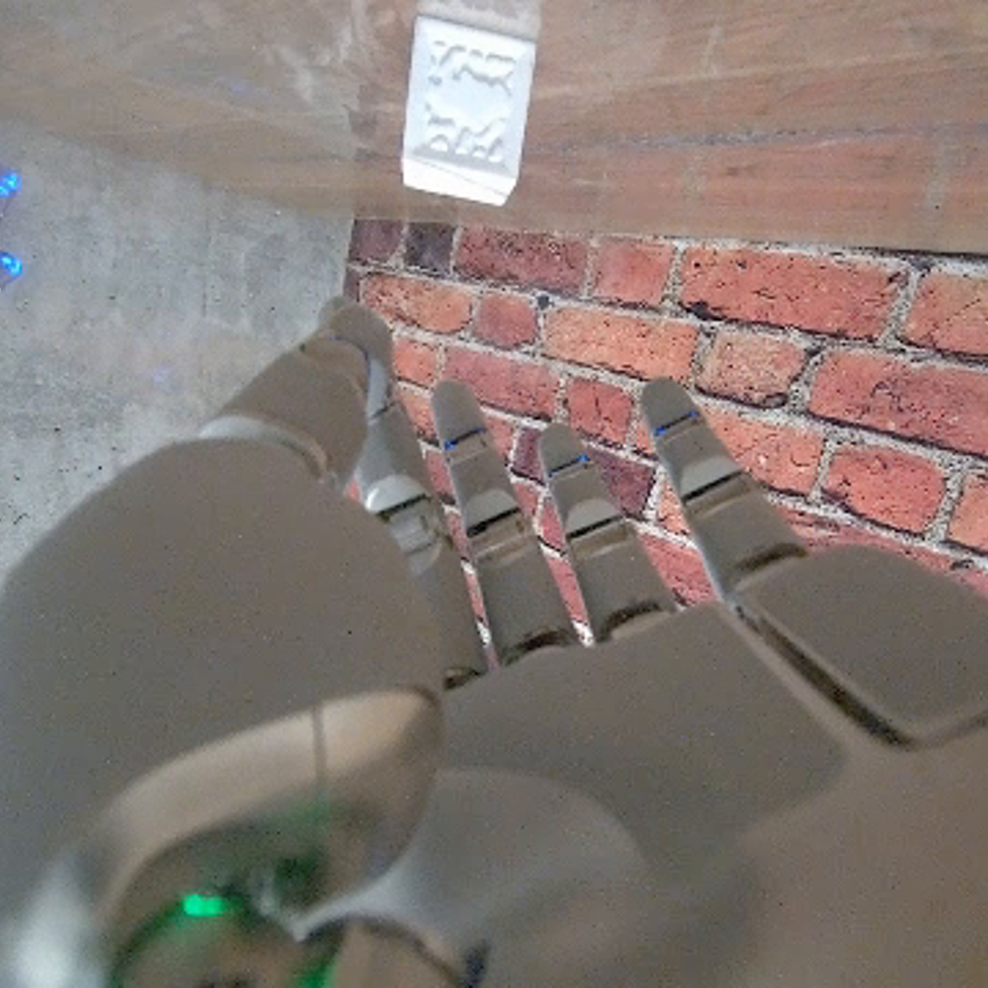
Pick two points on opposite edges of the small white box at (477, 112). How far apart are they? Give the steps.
Physical size ≈ 5.3 cm
Endpoints: (406, 102), (526, 120)
Size in the image = √((526 - 406)² + (120 - 102)²) = 121 px
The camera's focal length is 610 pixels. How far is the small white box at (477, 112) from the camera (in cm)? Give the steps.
Distance = focal length · physical size / size in the image = 610 · 5.3 / 121 = 26.7 cm
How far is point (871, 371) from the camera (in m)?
0.53
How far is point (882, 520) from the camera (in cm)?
53.4
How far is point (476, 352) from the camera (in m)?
0.78
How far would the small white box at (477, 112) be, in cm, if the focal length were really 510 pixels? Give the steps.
Distance = focal length · physical size / size in the image = 510 · 5.3 / 121 = 22.3 cm
